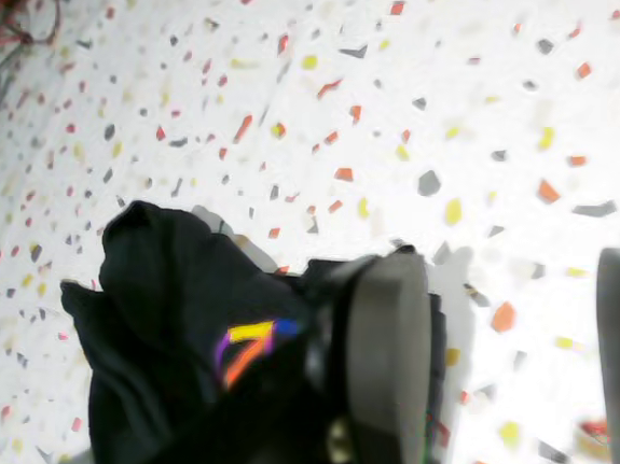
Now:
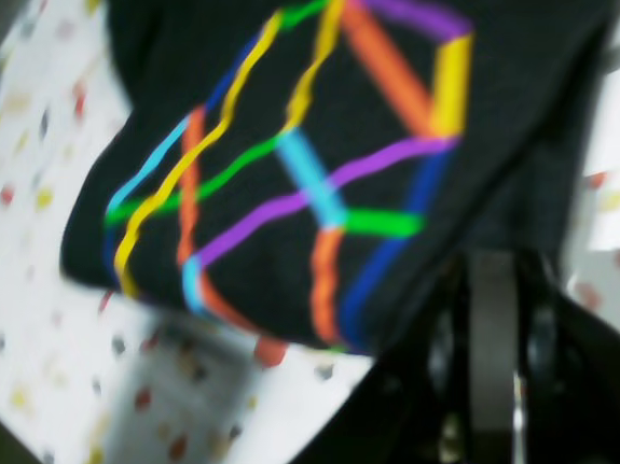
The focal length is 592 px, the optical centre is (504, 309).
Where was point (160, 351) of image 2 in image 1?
out of view
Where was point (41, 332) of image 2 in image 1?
out of view
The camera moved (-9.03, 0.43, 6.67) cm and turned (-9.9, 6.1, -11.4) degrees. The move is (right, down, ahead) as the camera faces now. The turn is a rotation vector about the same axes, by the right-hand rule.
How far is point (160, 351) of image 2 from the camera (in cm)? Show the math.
Same point in image 1: out of view, so can't triangulate
Estimated depth ~ 24.6 cm
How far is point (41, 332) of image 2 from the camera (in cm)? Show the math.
Same point in image 1: out of view, so can't triangulate
Estimated depth ~ 27.0 cm
